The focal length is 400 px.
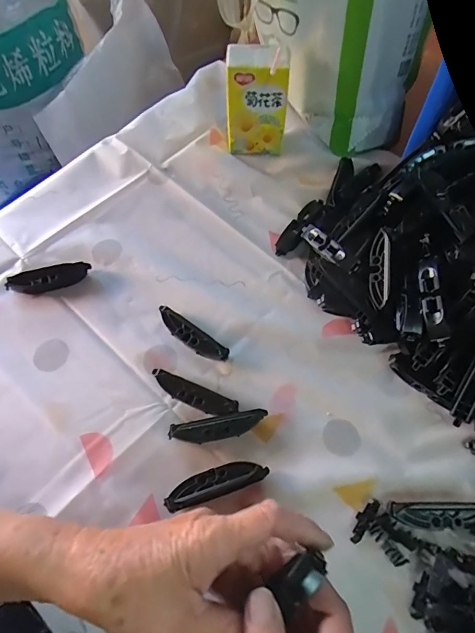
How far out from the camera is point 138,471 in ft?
1.064

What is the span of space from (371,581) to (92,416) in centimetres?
25.4

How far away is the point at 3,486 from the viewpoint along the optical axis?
320 millimetres

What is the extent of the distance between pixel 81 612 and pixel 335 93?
504 millimetres

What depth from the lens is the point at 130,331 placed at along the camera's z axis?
0.387 m

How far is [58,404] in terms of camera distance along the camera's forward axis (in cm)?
34.5

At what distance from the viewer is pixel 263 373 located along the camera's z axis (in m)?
0.362

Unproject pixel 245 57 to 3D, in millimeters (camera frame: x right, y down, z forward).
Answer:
(8, -265, 406)

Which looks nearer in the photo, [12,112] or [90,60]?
[90,60]

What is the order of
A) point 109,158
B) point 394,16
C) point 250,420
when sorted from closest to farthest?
point 250,420
point 394,16
point 109,158

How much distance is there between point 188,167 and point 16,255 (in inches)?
8.41

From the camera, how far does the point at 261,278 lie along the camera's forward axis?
40.8 cm

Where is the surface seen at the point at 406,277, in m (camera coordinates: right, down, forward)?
(0.150, -0.034, 0.350)

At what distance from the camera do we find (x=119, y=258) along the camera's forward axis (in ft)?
1.356

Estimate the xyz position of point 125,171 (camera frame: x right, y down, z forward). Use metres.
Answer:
(-0.132, -0.171, 0.467)

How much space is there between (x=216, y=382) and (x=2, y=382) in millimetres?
193

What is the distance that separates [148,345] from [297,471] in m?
0.175

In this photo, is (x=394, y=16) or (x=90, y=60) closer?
(x=394, y=16)

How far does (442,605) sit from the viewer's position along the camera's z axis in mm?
278

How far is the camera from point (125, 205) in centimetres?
45.1

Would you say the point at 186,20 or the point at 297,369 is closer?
the point at 297,369

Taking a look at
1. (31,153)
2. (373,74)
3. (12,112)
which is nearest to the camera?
(373,74)

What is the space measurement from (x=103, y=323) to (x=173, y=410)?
0.114 m
